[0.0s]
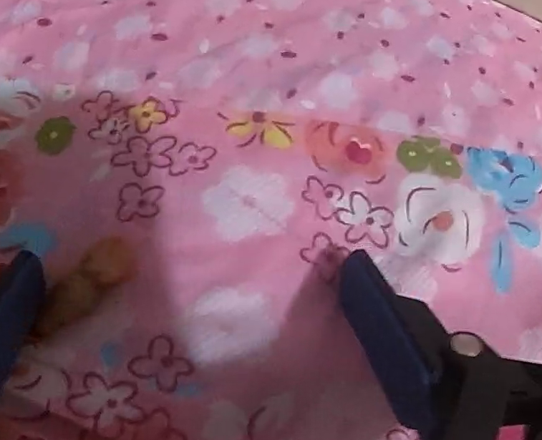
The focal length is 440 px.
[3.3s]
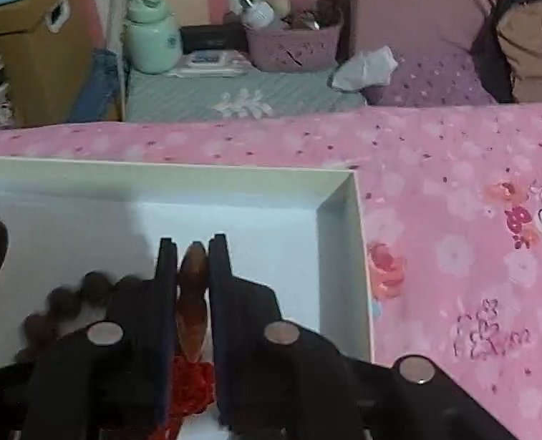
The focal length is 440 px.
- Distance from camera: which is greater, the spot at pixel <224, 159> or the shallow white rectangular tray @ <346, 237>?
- The spot at pixel <224, 159> is further away.
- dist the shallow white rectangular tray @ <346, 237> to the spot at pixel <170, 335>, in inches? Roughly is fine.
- I'd say 6 inches.
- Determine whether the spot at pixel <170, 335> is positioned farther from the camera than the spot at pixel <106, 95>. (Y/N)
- N
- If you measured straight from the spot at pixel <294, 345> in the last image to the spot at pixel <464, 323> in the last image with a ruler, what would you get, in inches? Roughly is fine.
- Looks like 6 inches.
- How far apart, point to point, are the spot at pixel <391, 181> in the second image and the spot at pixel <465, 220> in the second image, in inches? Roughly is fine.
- Close to 2 inches.
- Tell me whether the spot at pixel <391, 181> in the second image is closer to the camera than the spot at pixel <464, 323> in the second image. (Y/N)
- N
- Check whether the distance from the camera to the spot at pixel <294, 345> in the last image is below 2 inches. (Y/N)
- N
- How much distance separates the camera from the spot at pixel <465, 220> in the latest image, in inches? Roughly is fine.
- 10 inches or so.
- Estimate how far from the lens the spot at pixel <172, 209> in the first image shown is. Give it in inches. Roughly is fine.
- Close to 5 inches.
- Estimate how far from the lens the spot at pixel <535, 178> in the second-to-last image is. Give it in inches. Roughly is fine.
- I'd estimate 6 inches.
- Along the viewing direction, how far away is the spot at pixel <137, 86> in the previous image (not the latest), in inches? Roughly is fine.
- 6 inches, roughly.
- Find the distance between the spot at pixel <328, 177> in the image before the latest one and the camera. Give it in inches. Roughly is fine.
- Close to 6 inches.
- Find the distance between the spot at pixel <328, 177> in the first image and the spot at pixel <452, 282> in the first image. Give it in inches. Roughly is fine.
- They're about 2 inches apart.
